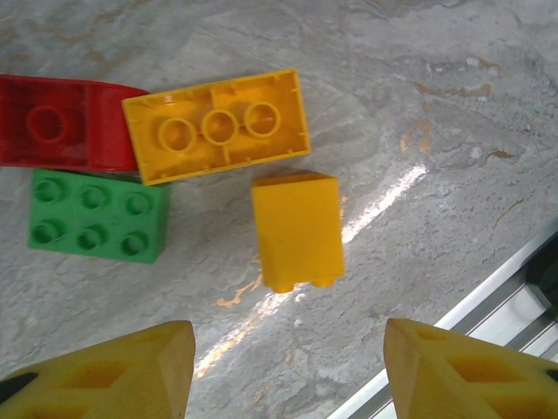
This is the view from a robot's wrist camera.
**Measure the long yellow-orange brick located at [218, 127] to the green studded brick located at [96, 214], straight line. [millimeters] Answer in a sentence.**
The distance from the long yellow-orange brick located at [218, 127] to the green studded brick located at [96, 214] is 58 mm.

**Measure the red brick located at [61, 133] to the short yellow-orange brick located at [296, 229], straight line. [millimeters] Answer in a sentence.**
The distance from the red brick located at [61, 133] to the short yellow-orange brick located at [296, 229] is 93 mm.

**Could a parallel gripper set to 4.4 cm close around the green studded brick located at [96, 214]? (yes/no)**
yes

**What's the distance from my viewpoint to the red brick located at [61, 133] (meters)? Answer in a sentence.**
The z-distance from the camera to the red brick located at [61, 133] is 0.124 m.

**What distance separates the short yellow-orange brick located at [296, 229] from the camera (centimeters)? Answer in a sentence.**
From where the picture was taken, the short yellow-orange brick located at [296, 229] is about 12.6 cm away.

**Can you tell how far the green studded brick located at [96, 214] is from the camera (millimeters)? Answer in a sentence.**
The green studded brick located at [96, 214] appears at a camera distance of 131 mm.

